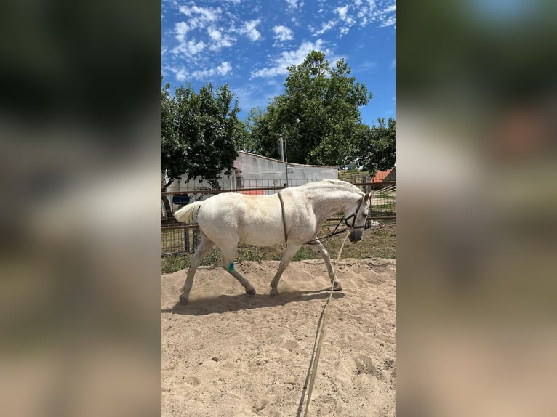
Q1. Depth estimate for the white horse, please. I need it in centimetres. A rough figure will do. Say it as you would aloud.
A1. Four hundred seventeen centimetres

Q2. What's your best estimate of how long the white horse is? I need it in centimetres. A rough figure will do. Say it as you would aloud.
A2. Two hundred nineteen centimetres

